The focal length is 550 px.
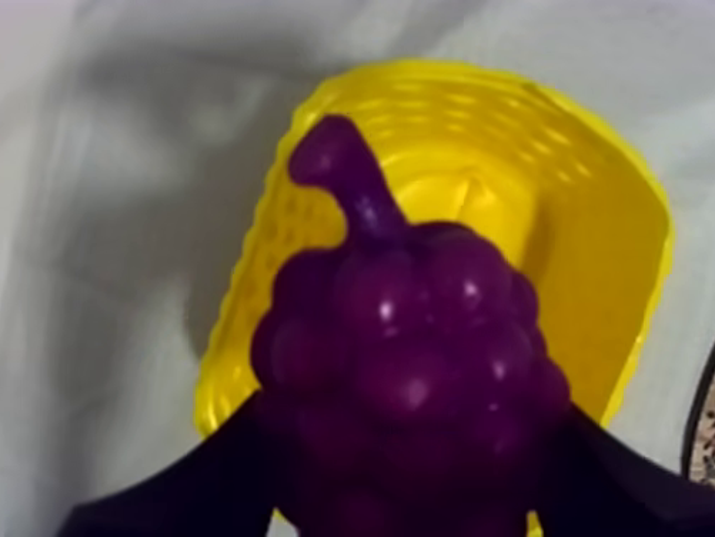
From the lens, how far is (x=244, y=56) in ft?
1.130

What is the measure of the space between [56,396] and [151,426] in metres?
0.084

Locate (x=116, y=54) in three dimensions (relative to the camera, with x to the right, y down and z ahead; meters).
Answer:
(-0.176, -0.153, 0.351)

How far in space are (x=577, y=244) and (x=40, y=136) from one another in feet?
1.247

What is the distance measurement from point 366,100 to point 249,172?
0.117 meters

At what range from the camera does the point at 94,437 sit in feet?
1.204

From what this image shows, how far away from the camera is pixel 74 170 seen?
35.7 centimetres

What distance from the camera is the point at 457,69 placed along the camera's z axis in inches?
9.34

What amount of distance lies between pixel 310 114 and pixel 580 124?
0.125 metres

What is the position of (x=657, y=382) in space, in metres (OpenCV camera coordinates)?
(0.208, 0.079, 0.339)

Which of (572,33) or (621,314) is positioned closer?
(621,314)

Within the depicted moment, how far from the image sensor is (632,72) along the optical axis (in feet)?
1.080

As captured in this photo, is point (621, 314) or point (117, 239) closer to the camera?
point (621, 314)

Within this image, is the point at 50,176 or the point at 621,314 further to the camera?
the point at 50,176

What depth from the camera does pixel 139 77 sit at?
1.151 feet

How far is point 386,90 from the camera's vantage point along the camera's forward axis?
0.253m

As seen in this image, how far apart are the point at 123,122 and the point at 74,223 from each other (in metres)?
0.080

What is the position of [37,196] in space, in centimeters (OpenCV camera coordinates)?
(-23.9, -5.4, 36.0)

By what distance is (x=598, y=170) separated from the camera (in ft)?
0.861

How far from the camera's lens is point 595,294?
286 millimetres

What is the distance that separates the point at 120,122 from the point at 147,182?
0.164 feet
